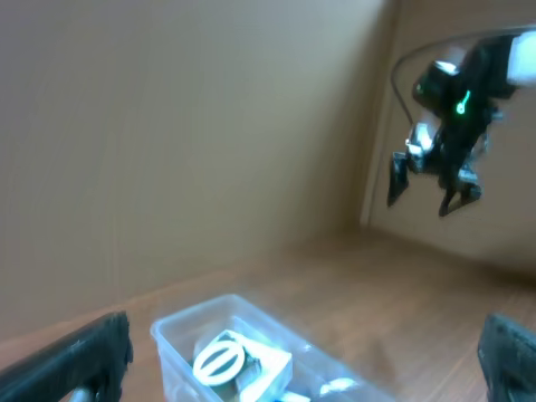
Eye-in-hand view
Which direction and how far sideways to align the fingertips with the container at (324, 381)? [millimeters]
For the container at (324, 381): 20 mm right.

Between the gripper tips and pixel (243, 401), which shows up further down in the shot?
Pixel (243, 401) is further down in the shot.

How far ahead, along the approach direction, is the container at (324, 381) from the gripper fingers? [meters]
Something like 0.211 m.

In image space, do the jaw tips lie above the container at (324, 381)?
Yes.

